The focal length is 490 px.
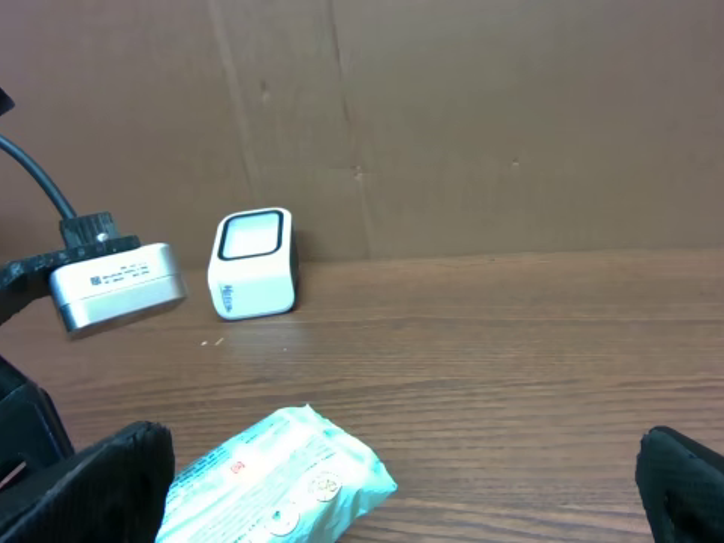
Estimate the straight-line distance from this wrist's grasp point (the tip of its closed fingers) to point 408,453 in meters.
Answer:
0.262

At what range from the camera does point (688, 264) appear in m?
0.510

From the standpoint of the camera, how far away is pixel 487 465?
1.038ft

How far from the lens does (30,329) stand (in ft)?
2.047

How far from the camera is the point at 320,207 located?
651 millimetres

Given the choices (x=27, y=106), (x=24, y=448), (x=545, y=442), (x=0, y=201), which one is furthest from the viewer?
(x=0, y=201)

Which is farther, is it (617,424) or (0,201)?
(0,201)

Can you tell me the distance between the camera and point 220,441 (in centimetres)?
38.4

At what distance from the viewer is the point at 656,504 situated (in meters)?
0.083

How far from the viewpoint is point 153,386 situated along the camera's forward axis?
1.533 feet

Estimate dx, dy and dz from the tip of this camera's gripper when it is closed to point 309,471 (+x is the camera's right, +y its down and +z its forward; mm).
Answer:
(-29, 44, 101)

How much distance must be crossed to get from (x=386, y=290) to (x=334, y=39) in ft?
0.955

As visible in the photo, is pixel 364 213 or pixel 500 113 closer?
pixel 500 113

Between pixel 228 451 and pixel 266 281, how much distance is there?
331 millimetres

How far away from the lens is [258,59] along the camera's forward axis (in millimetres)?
587

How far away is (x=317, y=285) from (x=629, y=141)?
1.310 ft

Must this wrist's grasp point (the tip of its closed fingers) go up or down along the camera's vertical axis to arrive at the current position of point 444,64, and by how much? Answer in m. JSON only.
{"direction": "up", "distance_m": 0.266}

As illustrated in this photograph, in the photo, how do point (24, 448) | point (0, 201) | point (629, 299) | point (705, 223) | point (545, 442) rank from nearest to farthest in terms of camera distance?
point (24, 448) → point (545, 442) → point (629, 299) → point (705, 223) → point (0, 201)

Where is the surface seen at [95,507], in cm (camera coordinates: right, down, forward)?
(-4.0, 3.6, 7.8)

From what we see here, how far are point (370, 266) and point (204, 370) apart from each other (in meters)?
0.248

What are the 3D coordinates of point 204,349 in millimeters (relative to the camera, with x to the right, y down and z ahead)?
(-159, 79, 515)

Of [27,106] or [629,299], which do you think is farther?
[27,106]

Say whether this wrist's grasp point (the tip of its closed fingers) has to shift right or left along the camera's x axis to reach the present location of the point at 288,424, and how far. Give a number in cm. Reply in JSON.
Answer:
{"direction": "left", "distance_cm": 4.1}

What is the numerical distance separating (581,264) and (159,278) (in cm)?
49.0

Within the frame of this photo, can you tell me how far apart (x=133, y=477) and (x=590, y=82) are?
0.561 m

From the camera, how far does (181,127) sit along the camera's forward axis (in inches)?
25.64

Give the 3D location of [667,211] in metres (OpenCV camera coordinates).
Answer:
(0.357, -0.070, 0.540)
